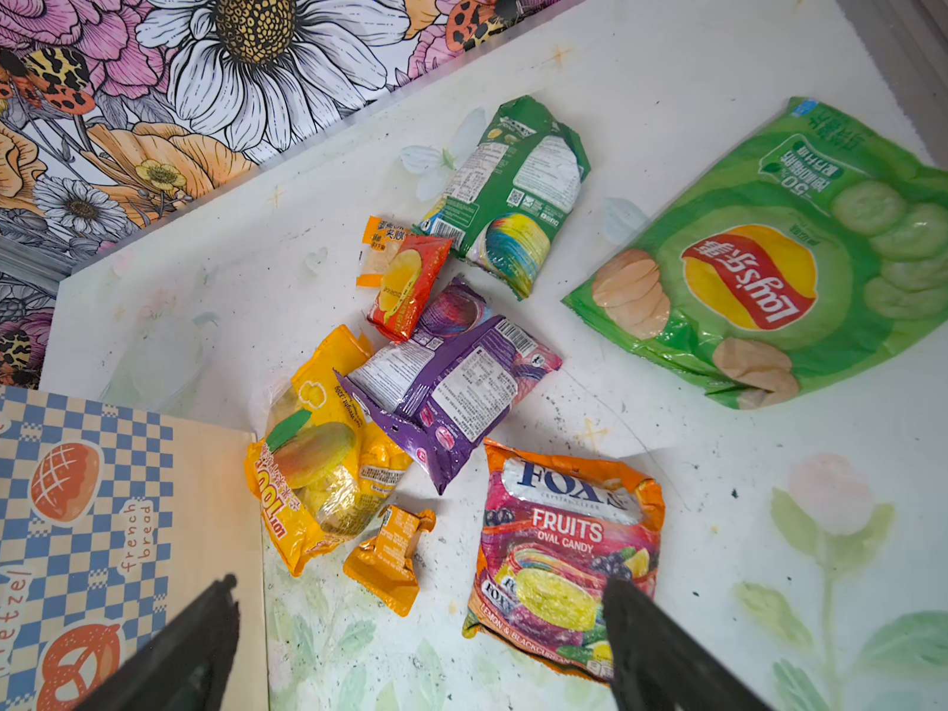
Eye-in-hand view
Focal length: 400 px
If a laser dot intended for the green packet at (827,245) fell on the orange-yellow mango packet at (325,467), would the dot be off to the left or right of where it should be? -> left
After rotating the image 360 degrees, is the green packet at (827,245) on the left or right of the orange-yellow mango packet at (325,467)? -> right
